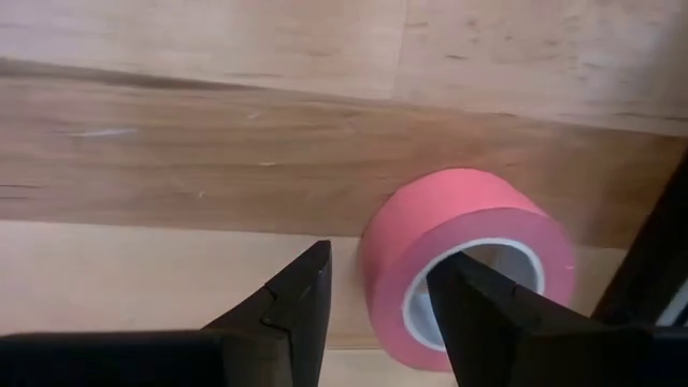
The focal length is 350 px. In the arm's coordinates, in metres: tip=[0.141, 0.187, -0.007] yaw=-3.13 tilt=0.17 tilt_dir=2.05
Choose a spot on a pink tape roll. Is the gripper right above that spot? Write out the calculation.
Pink tape roll: at (459, 210)
Spot straight below the gripper: (383, 255)
Offset right in the image ~ 0.020 m
Offset up in the image ~ 0.018 m
Image right, in the arm's axes = (cos(yaw), sin(yaw)) = (cos(-3.13), sin(-3.13)) = (-1.000, -0.012)
Image up, in the arm's axes = (-sin(yaw), cos(yaw)) = (0.012, -1.000)
Move = offset right * image right + offset up * image up = 0.020 * (-1.000, -0.012) + 0.018 * (0.012, -1.000) = (-0.020, -0.018) m
Goal = tip + move = (0.141, 0.187) + (-0.020, -0.018) = (0.121, 0.169) m
Length of the move = sqrt((-0.020)**2 + (-0.018)**2) = 0.027 m
Lined up (within 0.02 m)? 0.027 >= 0.02, so no
